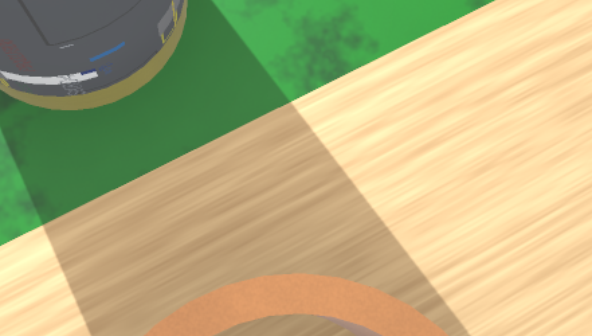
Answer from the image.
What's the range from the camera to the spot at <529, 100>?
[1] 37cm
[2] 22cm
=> 2
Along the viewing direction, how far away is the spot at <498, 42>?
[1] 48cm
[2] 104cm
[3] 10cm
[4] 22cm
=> 4
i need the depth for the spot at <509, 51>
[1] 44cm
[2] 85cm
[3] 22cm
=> 3
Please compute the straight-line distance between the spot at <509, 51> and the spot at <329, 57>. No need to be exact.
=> 6cm
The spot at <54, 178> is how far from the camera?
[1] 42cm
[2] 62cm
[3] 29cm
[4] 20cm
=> 4
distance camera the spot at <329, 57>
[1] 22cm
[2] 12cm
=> 1
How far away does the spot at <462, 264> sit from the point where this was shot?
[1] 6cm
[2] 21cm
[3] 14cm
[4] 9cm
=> 2
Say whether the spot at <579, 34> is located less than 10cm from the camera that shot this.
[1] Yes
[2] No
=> 2
